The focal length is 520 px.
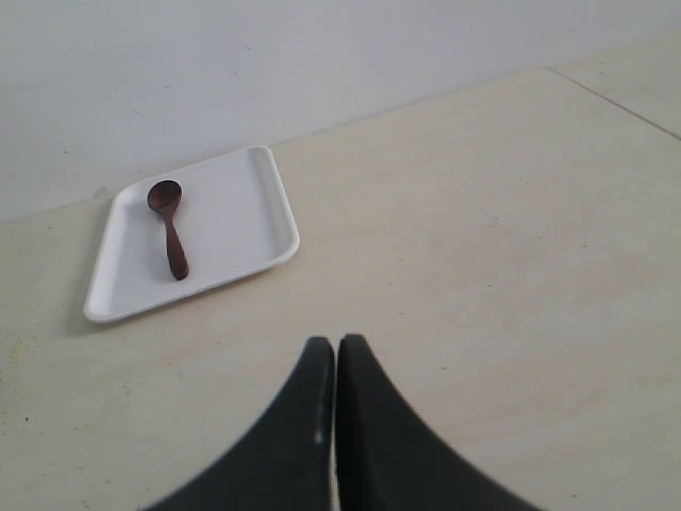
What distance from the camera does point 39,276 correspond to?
542 millimetres

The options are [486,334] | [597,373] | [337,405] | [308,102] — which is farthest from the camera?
[308,102]

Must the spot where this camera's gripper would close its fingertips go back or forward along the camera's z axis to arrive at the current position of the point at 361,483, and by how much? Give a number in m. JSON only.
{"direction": "back", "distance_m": 0.054}

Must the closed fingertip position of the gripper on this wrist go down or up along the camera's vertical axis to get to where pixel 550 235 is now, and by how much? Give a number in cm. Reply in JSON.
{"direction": "up", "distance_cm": 3.0}

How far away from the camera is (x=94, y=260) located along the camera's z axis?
0.544 m

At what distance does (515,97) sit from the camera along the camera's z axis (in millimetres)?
629

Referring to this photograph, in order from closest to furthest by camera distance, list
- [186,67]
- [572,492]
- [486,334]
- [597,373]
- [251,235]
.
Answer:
1. [572,492]
2. [597,373]
3. [486,334]
4. [251,235]
5. [186,67]

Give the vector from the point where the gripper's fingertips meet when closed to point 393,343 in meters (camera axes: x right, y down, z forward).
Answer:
(0.039, 0.044, 0.241)

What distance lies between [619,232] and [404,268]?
16.3cm

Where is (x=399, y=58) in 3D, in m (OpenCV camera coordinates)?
(0.075, -0.213, 0.639)

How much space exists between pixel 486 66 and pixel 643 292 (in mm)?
404

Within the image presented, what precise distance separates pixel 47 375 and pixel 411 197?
345mm

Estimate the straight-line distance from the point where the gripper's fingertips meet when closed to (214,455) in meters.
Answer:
0.239

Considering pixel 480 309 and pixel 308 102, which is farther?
pixel 308 102

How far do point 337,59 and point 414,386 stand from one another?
0.428 metres

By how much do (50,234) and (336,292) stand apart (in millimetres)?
389

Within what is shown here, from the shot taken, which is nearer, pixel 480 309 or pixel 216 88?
pixel 480 309

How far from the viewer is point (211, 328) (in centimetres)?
41.7

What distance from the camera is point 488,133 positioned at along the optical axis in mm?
573

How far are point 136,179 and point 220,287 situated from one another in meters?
0.286

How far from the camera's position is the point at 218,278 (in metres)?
0.464

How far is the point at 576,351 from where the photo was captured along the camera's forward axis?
32.3 cm

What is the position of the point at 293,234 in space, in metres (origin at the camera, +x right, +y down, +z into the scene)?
(-0.041, 0.001, 0.482)

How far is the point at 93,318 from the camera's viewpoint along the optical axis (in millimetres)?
447

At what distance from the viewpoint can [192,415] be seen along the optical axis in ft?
1.151

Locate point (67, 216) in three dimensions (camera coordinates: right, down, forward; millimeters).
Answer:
(-329, -20, 644)

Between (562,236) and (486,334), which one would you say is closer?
(486,334)
